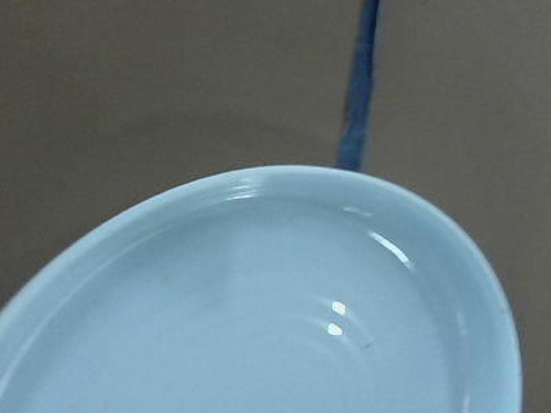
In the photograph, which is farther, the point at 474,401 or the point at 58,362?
the point at 474,401

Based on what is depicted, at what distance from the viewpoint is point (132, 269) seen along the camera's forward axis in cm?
18.2

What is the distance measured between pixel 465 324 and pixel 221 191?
10.1 centimetres

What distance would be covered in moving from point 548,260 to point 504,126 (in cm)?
5.9

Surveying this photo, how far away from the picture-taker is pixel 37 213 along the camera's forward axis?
180mm

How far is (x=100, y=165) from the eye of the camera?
18.3 centimetres

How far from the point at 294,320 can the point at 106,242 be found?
2.51 inches

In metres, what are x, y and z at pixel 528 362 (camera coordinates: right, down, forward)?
(0.100, 0.062, 0.256)

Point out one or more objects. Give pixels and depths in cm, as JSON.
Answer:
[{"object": "ringed plate", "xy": [238, 365], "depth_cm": 19.9}]

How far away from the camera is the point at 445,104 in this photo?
0.22 meters

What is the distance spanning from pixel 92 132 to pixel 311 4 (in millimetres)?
77

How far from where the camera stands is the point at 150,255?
7.22 inches

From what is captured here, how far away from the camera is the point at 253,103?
0.645 feet

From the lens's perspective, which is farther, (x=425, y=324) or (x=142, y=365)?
(x=425, y=324)

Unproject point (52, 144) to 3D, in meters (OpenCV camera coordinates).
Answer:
(-0.060, -0.017, 0.178)

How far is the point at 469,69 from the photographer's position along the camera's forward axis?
0.22 m

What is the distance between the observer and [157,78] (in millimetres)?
185
